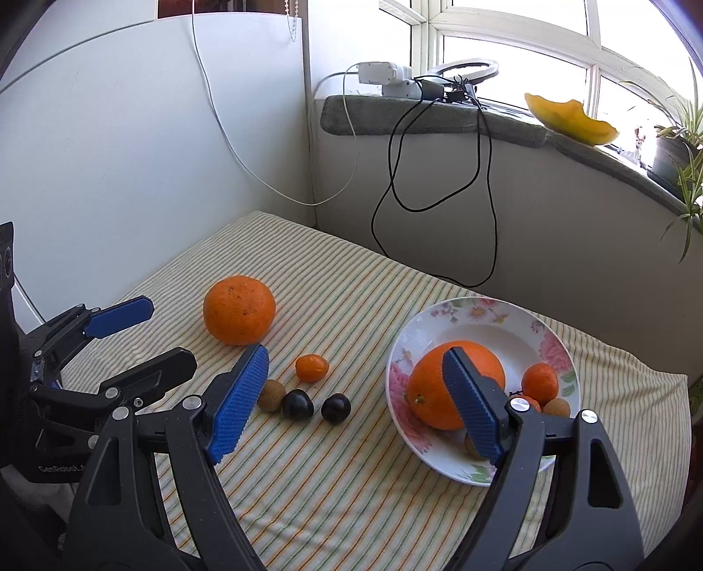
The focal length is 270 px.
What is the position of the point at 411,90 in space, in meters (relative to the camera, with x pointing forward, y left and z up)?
(0.401, -0.107, 0.342)

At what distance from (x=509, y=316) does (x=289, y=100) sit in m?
0.532

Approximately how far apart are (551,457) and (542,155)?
39.2 centimetres

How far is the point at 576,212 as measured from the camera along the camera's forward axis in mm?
315

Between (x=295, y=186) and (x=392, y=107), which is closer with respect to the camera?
(x=392, y=107)

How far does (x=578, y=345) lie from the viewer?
225mm

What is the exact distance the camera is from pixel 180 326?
0.874 ft

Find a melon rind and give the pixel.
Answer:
[571,119]

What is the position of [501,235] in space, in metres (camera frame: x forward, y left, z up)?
(0.423, -0.262, 0.075)

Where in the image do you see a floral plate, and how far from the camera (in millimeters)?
(492, 321), 239 millimeters

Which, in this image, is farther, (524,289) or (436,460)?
(524,289)

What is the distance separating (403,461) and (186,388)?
0.204m

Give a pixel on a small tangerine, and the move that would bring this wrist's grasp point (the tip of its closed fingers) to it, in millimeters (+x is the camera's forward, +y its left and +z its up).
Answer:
[311, 367], offset (86, 36, -38)

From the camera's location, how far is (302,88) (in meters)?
0.460

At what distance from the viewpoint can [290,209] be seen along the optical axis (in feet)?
1.913

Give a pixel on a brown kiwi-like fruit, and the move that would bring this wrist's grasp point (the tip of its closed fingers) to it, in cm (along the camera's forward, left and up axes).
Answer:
(271, 395), offset (6.4, 6.5, -5.7)

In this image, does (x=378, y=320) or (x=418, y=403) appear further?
(x=378, y=320)

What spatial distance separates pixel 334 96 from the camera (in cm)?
45.2

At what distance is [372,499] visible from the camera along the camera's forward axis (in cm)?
14.3

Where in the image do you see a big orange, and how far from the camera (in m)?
(240, 310), 0.230 m

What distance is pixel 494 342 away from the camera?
0.232 meters

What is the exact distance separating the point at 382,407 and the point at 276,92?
537 mm
